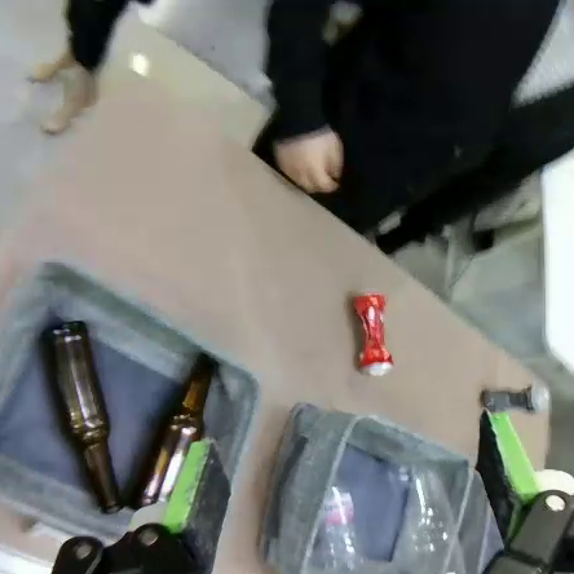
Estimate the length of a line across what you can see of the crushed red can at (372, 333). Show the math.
True span ≈ 12.3 cm
Endpoints: (370, 293), (376, 374)
Apparent span = √((376 - 370)² + (374 - 293)²) = 81 px
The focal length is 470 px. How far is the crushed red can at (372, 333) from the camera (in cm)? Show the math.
Distance = focal length × true span / apparent span = 470 × 12.3 / 81 = 71.4 cm
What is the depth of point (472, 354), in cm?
93.2
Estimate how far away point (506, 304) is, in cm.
224.8
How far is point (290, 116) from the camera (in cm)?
61.4
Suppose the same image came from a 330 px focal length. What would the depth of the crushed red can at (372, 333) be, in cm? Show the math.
Distance = focal length × true span / apparent span = 330 × 12.3 / 81 = 50.1 cm
